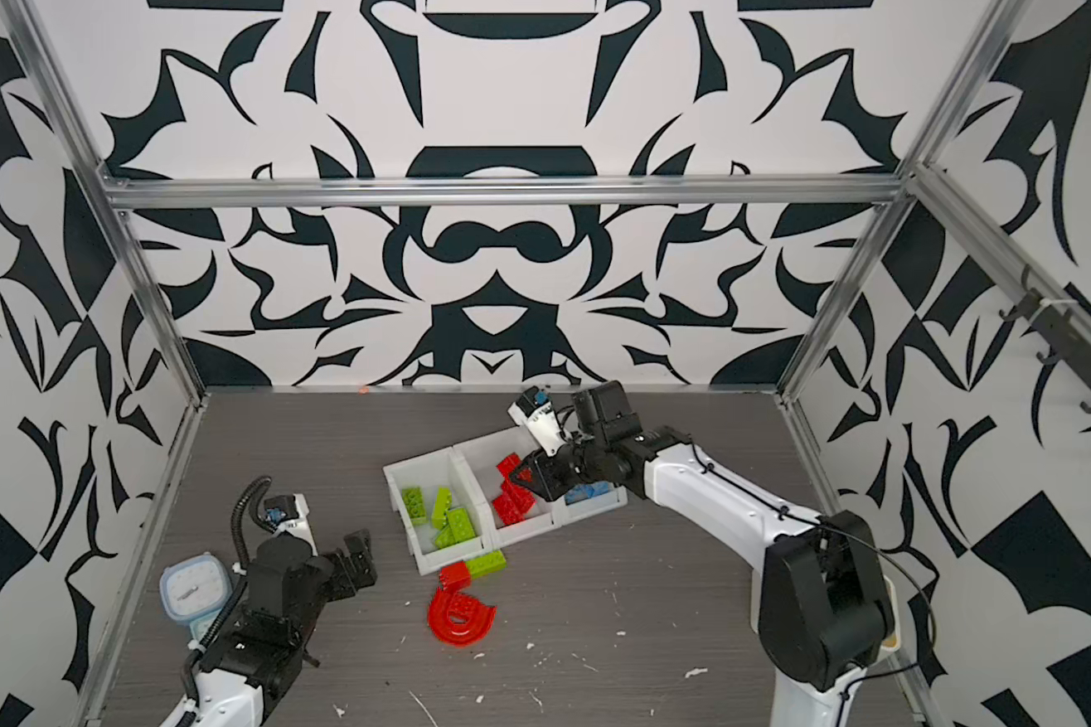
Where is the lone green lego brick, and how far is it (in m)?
(413, 496), 1.044 m
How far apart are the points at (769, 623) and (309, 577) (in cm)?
44.3
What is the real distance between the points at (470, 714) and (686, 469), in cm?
45.3
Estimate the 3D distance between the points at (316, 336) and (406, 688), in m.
0.664
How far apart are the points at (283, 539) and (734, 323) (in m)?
0.932
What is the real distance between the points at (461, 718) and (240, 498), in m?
0.462
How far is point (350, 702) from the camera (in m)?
0.862
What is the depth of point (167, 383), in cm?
122.7
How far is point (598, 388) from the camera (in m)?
0.749
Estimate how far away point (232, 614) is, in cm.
64.3
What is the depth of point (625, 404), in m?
0.759
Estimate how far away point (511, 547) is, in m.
0.989
